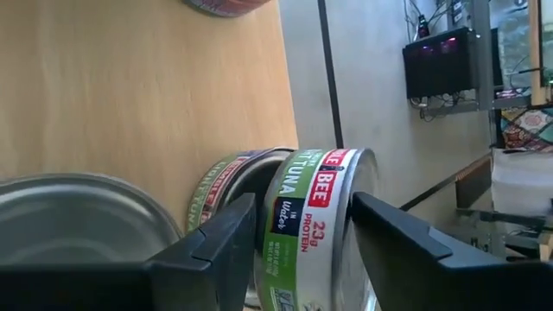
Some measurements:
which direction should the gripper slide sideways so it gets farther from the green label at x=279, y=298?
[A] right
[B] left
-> [A]
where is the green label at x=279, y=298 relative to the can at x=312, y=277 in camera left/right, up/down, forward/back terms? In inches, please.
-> Left 0.4 in / down 0.4 in / forward 0.2 in
